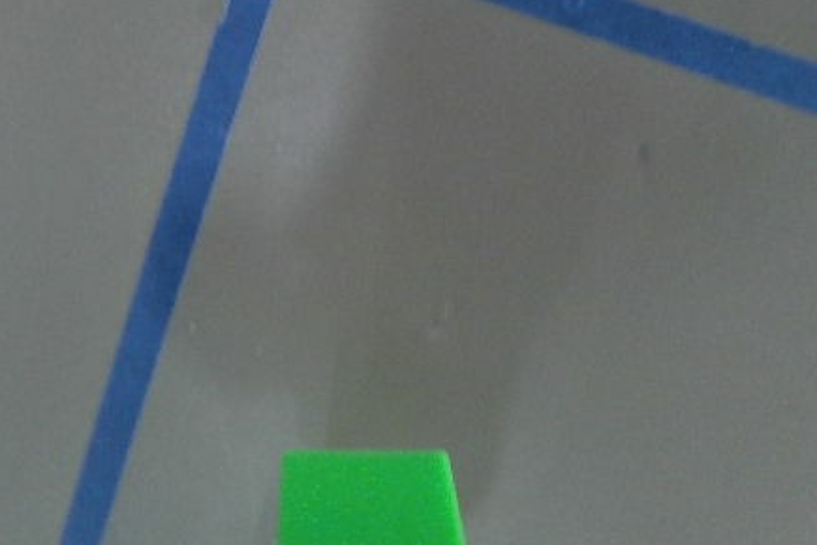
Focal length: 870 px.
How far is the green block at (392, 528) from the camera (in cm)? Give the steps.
Actual size ≈ 3.1 cm
Edge pixels: (280, 528), (461, 528)
Size in the image = 461 - 280 = 181 px
Distance = focal length * actual size / size in the image = 870 * 3.1 / 181 = 14.9 cm
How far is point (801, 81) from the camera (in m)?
0.19
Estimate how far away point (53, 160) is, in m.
0.20
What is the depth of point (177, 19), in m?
0.20
